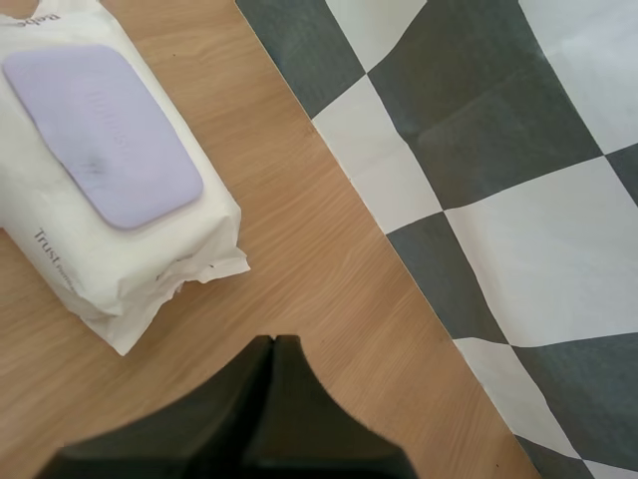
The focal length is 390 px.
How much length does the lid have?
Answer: Probably 109 mm.
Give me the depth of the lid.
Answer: Approximately 214 mm.
